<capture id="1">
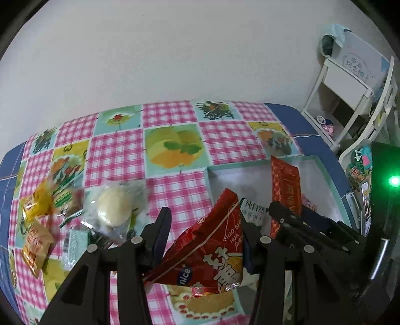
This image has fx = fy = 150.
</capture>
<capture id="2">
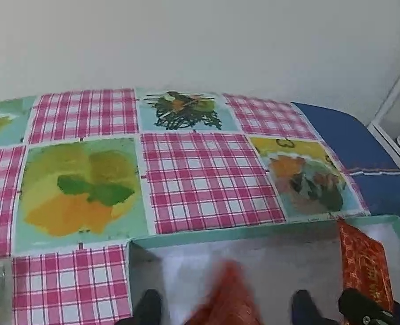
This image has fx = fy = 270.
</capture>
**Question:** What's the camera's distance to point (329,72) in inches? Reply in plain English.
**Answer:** Approximately 16.7in.

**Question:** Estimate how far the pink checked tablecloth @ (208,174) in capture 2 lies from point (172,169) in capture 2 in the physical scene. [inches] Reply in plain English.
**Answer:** 1.4in

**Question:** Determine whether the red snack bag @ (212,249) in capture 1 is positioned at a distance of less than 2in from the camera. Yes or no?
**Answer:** no

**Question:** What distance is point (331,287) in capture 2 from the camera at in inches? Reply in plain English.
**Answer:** The camera is 7.9in from point (331,287) in capture 2.

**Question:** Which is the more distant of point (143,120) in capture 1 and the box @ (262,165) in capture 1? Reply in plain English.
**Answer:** Point (143,120) in capture 1 is deeper.

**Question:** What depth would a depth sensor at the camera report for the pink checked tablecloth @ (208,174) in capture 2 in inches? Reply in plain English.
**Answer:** It's about 10.4in away.

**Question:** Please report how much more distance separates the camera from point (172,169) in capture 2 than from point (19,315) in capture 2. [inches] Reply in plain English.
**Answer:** About 4.7in further away.

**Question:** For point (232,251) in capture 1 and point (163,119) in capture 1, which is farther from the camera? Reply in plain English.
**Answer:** It would be point (163,119) in capture 1.

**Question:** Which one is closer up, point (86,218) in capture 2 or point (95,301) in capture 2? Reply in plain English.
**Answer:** The closer one is point (95,301) in capture 2.

